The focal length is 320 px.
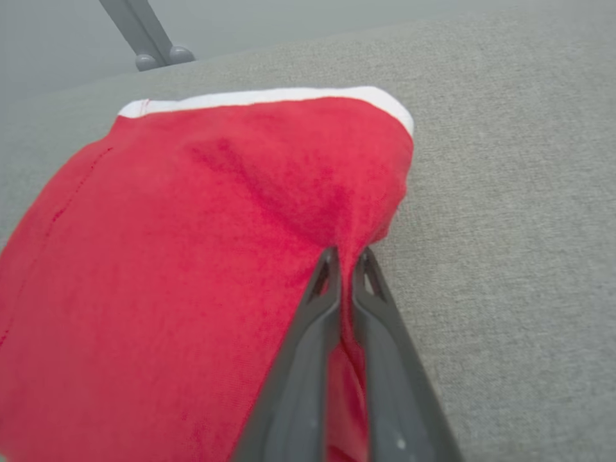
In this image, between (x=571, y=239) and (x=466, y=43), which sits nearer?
(x=571, y=239)

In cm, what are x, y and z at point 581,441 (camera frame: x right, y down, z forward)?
(10.1, 7.8, 10.4)

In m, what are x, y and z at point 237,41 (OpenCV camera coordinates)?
(-0.124, -0.331, 0.557)

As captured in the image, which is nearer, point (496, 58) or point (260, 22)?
point (496, 58)

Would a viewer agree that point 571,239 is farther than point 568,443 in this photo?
Yes

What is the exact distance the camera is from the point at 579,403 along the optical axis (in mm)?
110

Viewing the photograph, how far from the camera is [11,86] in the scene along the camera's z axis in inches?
24.73

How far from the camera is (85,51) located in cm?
57.2

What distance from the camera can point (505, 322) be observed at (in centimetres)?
12.7

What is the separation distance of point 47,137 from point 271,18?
1.353 feet

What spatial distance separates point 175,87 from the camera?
0.869 ft

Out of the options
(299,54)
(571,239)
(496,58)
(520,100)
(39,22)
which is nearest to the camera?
(571,239)

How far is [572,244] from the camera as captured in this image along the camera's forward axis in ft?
0.45

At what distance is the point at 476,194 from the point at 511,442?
110 mm

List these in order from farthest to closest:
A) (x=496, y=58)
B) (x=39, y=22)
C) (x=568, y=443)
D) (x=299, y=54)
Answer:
(x=39, y=22) → (x=299, y=54) → (x=496, y=58) → (x=568, y=443)

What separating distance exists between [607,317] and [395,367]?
4.90 inches

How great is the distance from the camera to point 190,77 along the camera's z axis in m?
0.27

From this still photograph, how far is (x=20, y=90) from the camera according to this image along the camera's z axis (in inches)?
25.00

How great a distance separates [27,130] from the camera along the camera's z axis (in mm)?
269

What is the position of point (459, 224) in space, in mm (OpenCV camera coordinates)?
(76, -3, 152)

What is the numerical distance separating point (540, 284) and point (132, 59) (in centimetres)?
70.5

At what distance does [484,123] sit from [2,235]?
30.6 cm

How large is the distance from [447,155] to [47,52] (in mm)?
727
